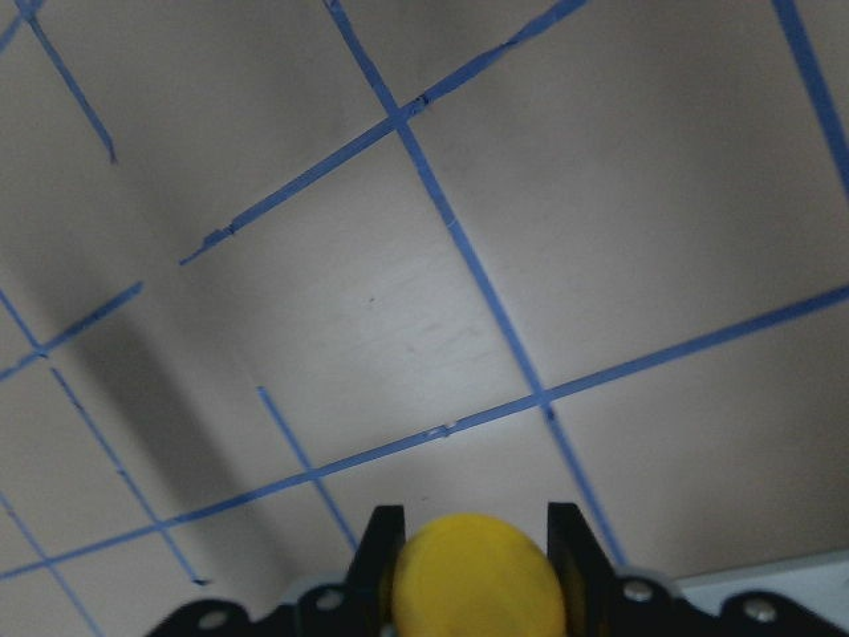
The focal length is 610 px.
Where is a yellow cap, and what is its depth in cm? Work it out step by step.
Location: (472, 577)
Opposite edges: (395, 575), (555, 575)
Size in the image = 555 − 395 = 160 px
Actual size ≈ 3.5 cm
Depth = focal length × actual size ÷ size in the image = 610 × 3.5 ÷ 160 = 13.3 cm
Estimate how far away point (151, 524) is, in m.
0.709
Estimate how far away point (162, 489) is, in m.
0.678
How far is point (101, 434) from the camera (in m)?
0.678
